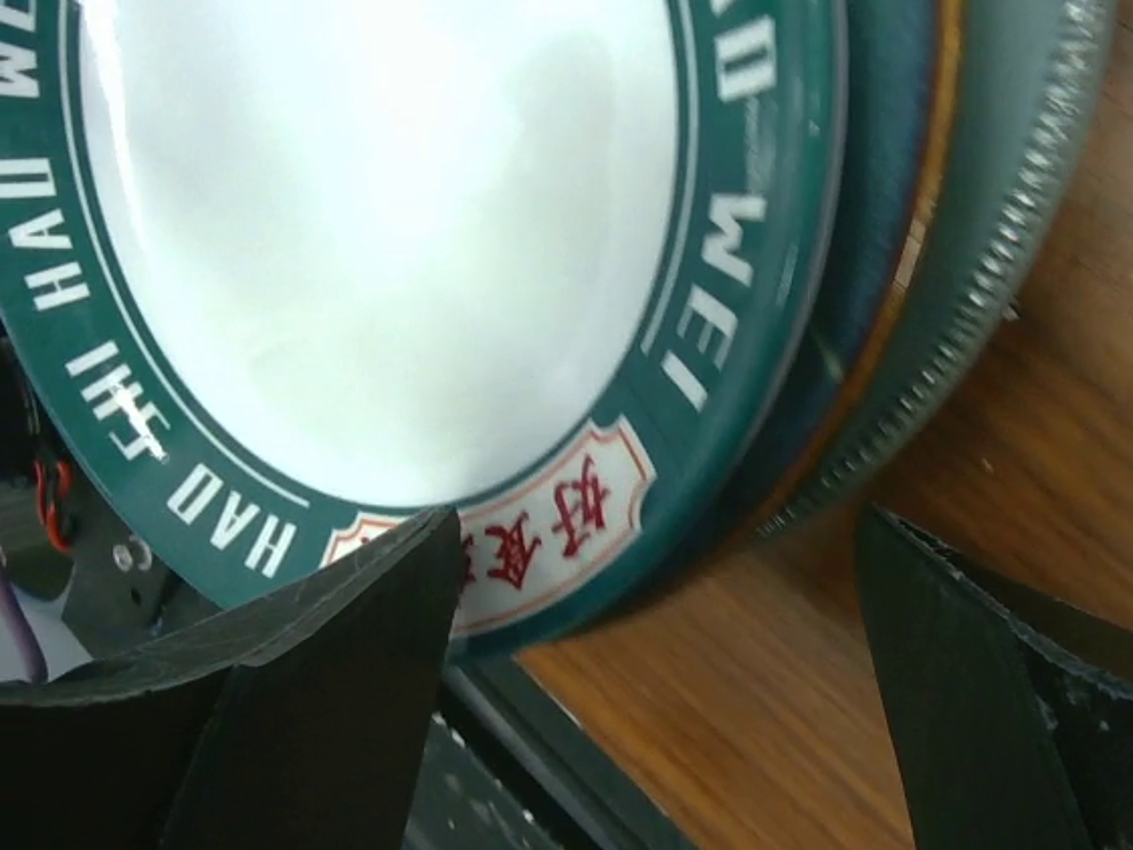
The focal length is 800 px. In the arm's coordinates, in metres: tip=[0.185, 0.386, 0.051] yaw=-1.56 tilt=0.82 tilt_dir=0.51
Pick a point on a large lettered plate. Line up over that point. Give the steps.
Large lettered plate: at (392, 223)
Where the gripper would land: (655, 524)
Error right in the image ≈ -0.050 m
Error up in the image ≈ 0.056 m
Image right, in the arm's axes = (cos(yaw), sin(yaw)) = (cos(-1.56), sin(-1.56)) = (0.011, -1.000)
Image up, in the arm's axes = (-sin(yaw), cos(yaw)) = (1.000, 0.011)
Move = error right × image right + error up × image up = -0.050 × (0.011, -1.000) + 0.056 × (1.000, 0.011) = (0.055, 0.051) m
Target = tip + move = (0.185, 0.386) + (0.055, 0.051) = (0.240, 0.437) m
Length of the move = √(0.055² + 0.051²) = 0.075 m
Already lined up (within 0.02 m)? 0.075 ≥ 0.02, so no
